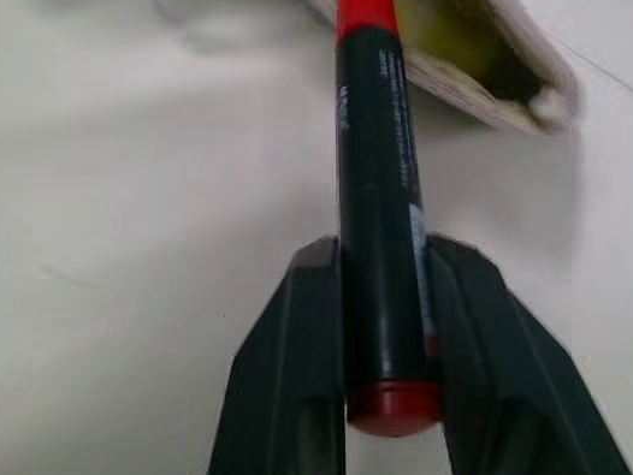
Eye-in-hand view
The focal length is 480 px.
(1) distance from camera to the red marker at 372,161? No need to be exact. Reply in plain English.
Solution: That's 4 inches.
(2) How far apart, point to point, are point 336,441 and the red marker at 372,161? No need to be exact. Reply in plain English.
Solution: My estimate is 2 inches.
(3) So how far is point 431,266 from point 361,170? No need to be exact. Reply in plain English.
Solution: Best guess: 1 inch.
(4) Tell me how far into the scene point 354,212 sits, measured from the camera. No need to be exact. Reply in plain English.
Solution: It's about 4 inches away.
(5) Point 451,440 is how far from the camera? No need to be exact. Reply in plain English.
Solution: Maybe 3 inches.
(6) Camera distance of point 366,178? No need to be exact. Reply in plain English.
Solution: Roughly 4 inches.
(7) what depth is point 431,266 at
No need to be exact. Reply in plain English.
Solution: Around 3 inches.
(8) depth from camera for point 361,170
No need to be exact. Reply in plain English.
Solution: I'd say 4 inches.
